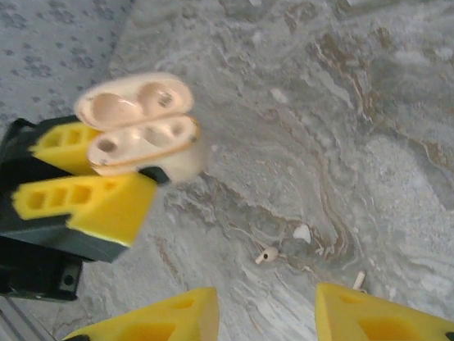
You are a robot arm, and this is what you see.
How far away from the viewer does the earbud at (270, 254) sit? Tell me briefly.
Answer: Approximately 35.5cm.
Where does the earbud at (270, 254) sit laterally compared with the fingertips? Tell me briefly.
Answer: 0.6cm to the right, roughly.
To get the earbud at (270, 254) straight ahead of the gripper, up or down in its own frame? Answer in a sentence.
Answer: The gripper should go down.
